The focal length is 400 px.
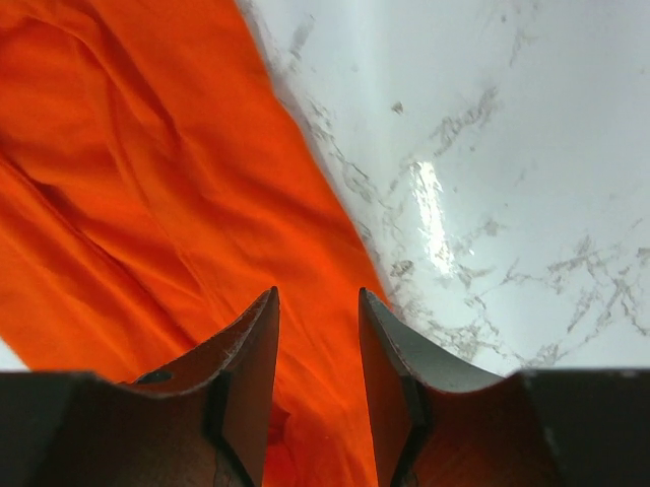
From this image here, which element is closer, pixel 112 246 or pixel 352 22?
pixel 352 22

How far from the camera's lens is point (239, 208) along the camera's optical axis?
0.678 feet

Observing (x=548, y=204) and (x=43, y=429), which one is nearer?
(x=43, y=429)

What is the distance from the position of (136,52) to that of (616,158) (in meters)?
0.235

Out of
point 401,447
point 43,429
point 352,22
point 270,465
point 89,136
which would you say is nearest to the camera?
point 43,429

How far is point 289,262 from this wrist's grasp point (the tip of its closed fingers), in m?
0.066

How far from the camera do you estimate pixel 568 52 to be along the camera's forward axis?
0.582 feet

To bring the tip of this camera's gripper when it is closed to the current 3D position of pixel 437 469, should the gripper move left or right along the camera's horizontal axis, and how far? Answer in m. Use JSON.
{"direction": "right", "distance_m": 0.019}

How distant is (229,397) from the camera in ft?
0.228

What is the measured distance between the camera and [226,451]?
0.069 metres

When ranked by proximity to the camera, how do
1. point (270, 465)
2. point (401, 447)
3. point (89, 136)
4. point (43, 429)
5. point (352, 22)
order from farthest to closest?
1. point (270, 465)
2. point (89, 136)
3. point (352, 22)
4. point (401, 447)
5. point (43, 429)

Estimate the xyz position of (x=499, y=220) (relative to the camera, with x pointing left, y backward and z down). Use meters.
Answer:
(-0.090, -0.202, -0.012)

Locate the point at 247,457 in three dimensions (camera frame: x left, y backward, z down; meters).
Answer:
(0.017, -0.086, 0.046)

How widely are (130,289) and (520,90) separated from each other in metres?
0.224

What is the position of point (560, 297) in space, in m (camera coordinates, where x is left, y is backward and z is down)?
(-0.127, -0.210, 0.029)

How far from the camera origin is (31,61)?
0.197 meters

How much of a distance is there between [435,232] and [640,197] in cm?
9.9

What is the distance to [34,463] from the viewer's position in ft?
0.097

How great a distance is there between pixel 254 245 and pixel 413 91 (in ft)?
0.363

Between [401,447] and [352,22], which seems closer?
[401,447]

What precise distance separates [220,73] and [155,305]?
129 mm

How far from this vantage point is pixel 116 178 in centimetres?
20.4

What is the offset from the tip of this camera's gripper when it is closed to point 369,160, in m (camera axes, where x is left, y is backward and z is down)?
(-0.025, -0.051, -0.063)

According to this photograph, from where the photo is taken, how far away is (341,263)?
0.210 m

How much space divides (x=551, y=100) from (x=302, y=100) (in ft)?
0.386

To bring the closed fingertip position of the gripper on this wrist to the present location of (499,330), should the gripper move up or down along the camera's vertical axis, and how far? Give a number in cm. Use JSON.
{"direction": "down", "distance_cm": 2.7}

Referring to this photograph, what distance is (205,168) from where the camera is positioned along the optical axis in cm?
20.1
